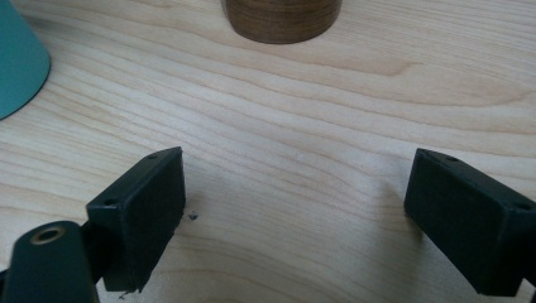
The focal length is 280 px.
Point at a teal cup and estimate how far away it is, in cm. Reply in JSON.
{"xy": [24, 59], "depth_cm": 11.9}
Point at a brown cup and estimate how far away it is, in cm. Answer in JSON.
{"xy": [271, 22], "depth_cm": 12.8}
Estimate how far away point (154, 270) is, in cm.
9.1
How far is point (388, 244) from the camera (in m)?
0.09
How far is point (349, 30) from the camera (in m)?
0.14
